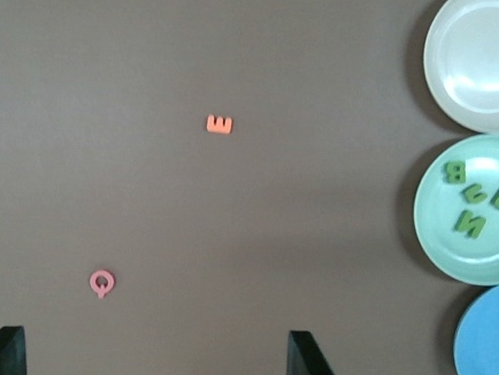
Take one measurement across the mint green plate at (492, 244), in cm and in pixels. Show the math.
Actual span ≈ 19.7 cm
Edges: (481, 135), (481, 284)
Span in pixels = 284 - 135 = 149 px
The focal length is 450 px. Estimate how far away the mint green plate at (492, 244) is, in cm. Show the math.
Depth = focal length × actual span / span in pixels = 450 × 19.7 / 149 = 59.5 cm
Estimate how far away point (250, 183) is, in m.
0.607
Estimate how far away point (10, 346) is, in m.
0.137
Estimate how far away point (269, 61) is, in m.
0.594
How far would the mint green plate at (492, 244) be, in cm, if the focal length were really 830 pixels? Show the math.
Depth = focal length × actual span / span in pixels = 830 × 19.7 / 149 = 109.7 cm
